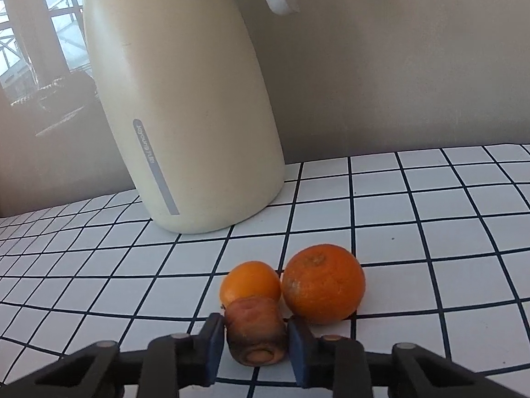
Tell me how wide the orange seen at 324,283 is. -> About 1.6 inches across.
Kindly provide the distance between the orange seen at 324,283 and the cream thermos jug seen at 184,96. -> Roughly 6.0 inches.
